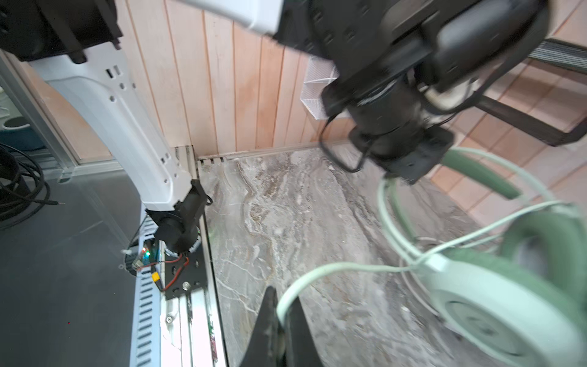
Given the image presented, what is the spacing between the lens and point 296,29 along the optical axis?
142 millimetres

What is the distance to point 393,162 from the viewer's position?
0.239 meters

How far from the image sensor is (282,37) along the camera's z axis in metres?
0.147

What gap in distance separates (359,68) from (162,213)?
313mm

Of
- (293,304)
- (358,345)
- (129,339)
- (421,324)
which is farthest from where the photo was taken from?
(421,324)

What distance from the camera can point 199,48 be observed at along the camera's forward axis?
1.633ft

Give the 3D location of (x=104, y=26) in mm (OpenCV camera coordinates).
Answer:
(-167, -138, 197)

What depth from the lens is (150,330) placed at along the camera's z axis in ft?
1.069

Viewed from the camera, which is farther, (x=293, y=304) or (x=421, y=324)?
(x=421, y=324)

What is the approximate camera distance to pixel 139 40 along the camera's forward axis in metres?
0.449

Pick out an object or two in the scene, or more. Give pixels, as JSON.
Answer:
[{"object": "mint cable", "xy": [330, 269]}]

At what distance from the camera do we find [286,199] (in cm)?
54.9

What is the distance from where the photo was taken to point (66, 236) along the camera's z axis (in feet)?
1.334

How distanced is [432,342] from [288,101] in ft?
2.123

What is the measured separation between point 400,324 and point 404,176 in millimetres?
305

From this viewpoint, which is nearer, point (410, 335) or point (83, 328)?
point (83, 328)

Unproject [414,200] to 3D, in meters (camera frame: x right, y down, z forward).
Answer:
(0.404, 0.058, 0.610)

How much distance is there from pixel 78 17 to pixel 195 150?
0.504 m
